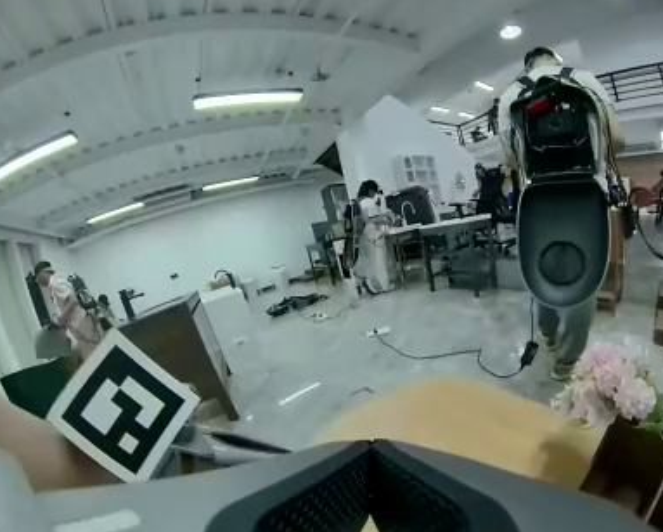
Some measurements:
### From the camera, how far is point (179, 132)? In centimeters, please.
approximately 317.7 cm

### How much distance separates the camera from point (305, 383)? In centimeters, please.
approximately 158.5 cm

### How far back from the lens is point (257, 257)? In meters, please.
approximately 5.190 m

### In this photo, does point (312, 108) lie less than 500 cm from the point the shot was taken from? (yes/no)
yes

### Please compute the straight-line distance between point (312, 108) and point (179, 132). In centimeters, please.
approximately 184.4 cm

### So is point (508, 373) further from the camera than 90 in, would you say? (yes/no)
no

